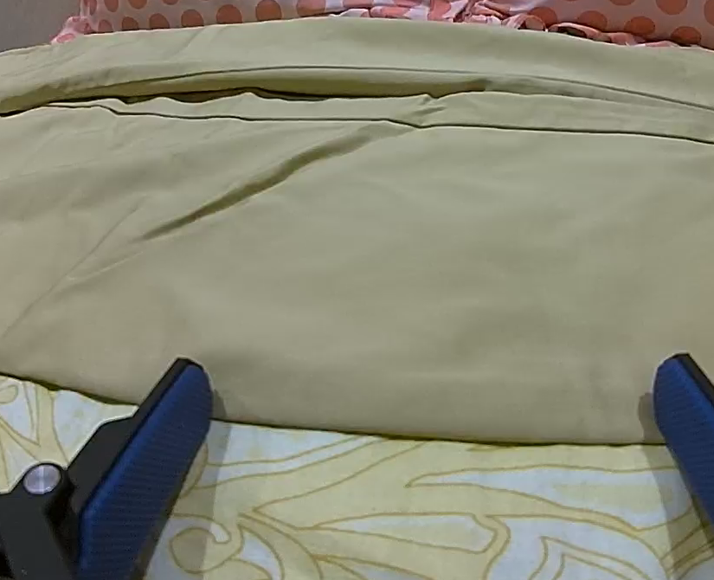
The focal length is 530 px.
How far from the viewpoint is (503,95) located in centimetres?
23.9

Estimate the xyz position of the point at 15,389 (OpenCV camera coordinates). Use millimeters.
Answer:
(-95, 30, 124)

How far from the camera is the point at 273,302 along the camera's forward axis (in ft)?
0.483

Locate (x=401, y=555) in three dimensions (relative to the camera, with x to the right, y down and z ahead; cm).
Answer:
(0.6, 4.8, 8.8)

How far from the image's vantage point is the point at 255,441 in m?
0.111

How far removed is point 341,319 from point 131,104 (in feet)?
0.745

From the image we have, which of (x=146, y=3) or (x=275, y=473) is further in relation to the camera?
(x=146, y=3)

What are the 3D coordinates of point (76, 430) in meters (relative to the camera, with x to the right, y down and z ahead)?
(-0.068, 0.035, 0.113)

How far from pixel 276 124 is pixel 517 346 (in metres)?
0.164

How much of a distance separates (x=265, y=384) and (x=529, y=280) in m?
0.078

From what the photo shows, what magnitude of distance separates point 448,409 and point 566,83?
7.82 inches

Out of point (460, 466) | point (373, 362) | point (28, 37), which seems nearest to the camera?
point (460, 466)

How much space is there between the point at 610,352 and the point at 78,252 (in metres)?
0.174

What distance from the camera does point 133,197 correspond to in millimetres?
194

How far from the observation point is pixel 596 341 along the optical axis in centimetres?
12.2

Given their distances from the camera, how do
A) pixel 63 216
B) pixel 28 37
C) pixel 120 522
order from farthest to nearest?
1. pixel 28 37
2. pixel 63 216
3. pixel 120 522

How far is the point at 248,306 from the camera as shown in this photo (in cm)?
14.7

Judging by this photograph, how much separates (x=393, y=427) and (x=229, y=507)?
0.038 m

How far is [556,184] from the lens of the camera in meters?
0.184

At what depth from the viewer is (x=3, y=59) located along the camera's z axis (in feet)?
1.513

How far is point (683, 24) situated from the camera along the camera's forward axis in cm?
33.9

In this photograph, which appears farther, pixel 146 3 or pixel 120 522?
pixel 146 3
